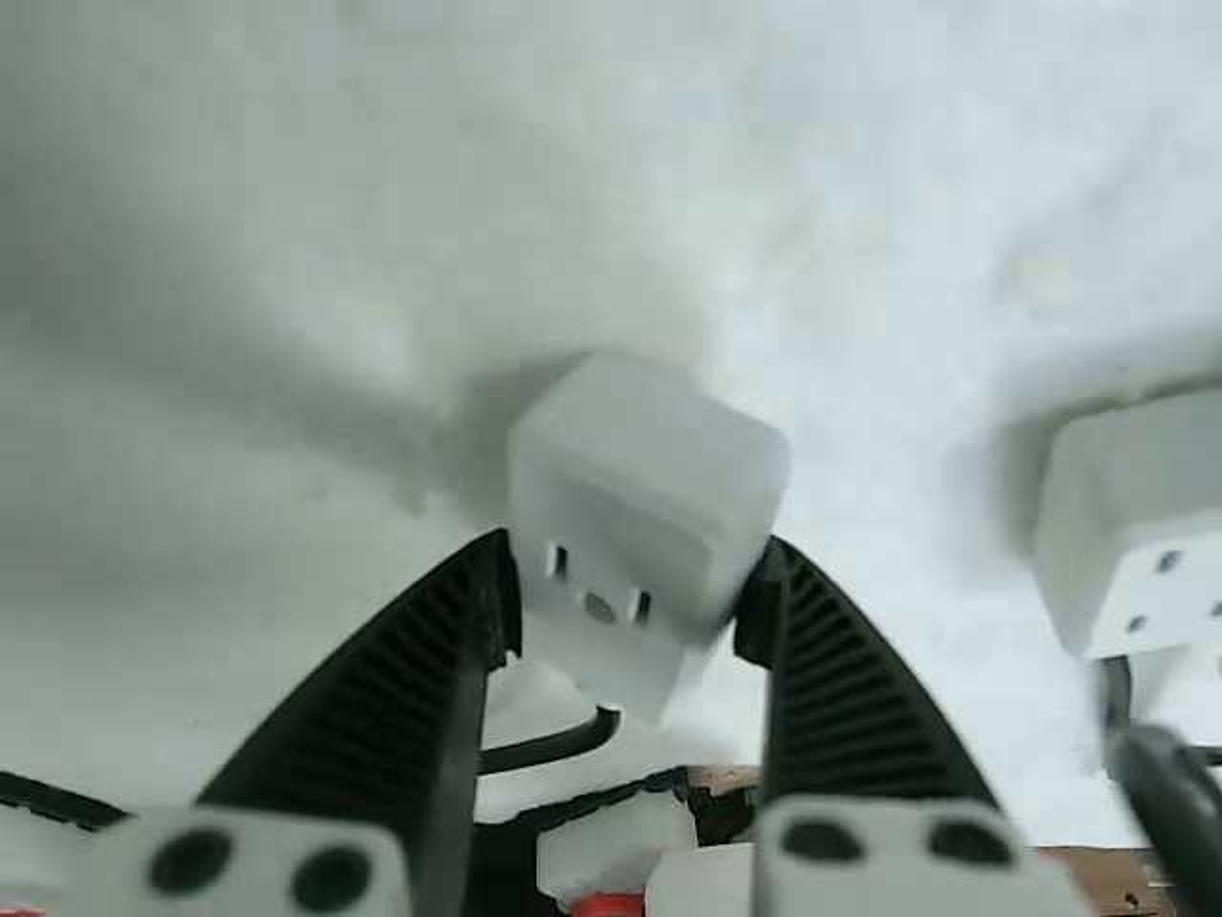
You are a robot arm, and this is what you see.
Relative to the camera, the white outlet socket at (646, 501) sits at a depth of 111 millimeters.
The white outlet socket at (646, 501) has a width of 36 millimeters.
